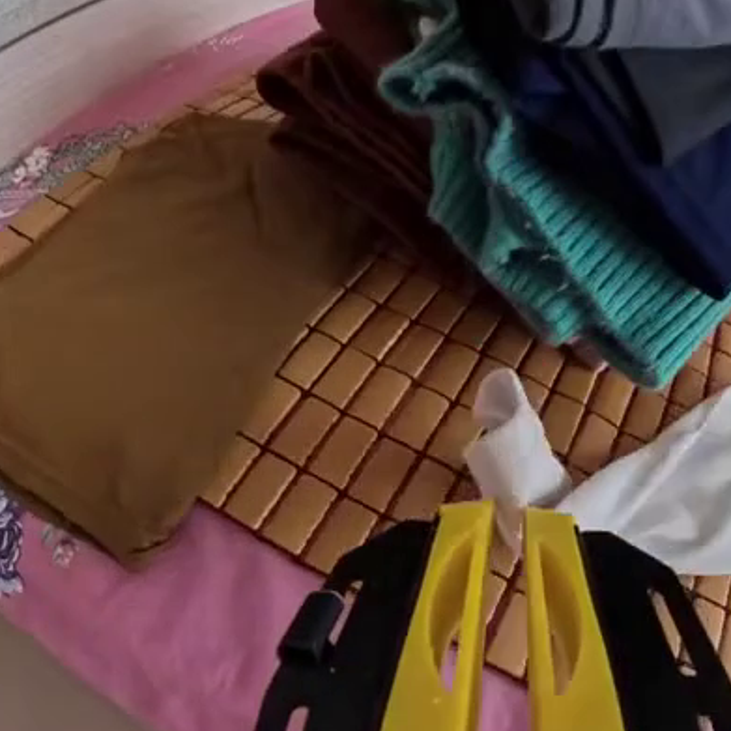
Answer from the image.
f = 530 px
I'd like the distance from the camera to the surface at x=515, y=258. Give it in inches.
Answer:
Roughly 10.0 in from the viewpoint.
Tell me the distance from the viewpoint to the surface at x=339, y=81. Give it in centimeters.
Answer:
Its depth is about 31.0 cm.
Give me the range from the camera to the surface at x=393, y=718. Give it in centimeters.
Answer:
Roughly 6.4 cm from the viewpoint.
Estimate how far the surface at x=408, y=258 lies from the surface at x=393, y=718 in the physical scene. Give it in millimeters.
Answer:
Approximately 341 mm.
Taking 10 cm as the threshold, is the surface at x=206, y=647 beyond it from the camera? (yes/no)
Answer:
Yes
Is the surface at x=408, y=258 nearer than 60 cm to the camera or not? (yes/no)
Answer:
Yes
